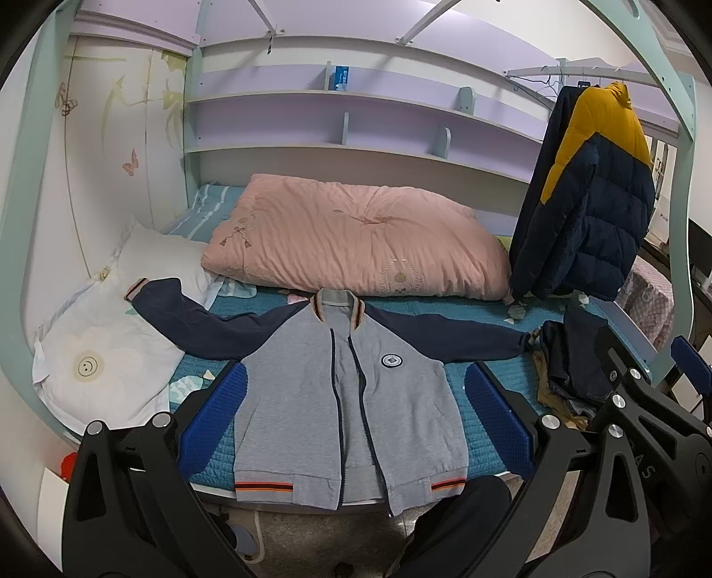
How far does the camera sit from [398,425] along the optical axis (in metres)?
0.484

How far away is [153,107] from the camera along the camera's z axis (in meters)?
0.647

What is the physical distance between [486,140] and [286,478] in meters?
1.485

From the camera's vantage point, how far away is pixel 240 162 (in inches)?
43.83

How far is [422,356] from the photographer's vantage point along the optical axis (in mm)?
659

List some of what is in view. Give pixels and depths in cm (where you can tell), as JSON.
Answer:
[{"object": "white pillow", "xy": [98, 351]}, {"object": "pink quilt", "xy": [356, 240], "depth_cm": 78.1}, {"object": "grey zip jacket", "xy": [352, 391], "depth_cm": 55.2}, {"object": "teal bed cover", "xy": [481, 431]}]

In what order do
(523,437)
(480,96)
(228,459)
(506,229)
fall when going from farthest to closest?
(506,229), (480,96), (228,459), (523,437)

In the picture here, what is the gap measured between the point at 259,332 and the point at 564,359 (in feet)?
2.556

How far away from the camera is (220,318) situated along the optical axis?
0.676 m

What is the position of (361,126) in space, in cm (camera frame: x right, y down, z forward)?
(2.7, -71.3, 107.2)

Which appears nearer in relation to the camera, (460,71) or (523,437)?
(523,437)

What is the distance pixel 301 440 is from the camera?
0.438m

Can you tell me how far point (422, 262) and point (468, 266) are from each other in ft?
0.485

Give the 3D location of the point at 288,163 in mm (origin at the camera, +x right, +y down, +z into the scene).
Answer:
(-303, -556, 1129)

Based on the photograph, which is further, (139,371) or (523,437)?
(139,371)

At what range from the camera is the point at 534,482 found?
0.046 m

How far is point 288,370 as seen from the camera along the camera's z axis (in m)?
0.580

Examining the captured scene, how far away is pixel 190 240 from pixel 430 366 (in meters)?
0.872
